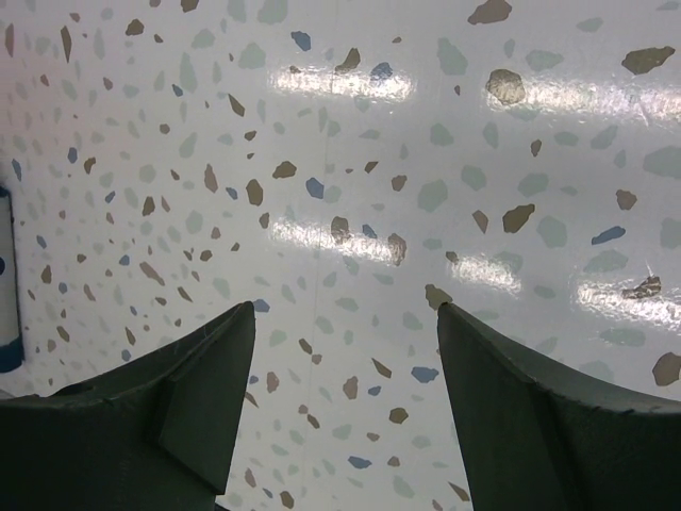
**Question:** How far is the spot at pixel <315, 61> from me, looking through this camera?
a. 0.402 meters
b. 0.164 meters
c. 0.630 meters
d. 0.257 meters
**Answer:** d. 0.257 meters

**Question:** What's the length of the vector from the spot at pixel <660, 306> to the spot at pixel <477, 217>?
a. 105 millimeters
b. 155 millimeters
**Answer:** a. 105 millimeters

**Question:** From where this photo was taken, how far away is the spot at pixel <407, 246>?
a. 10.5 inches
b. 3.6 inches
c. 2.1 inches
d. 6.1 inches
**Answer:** a. 10.5 inches

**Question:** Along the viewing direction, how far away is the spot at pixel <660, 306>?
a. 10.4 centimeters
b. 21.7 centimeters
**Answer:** b. 21.7 centimeters

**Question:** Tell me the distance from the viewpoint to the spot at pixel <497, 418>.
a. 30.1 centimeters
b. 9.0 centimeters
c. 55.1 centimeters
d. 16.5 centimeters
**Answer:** b. 9.0 centimeters

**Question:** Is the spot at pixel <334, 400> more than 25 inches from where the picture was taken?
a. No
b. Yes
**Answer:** a. No

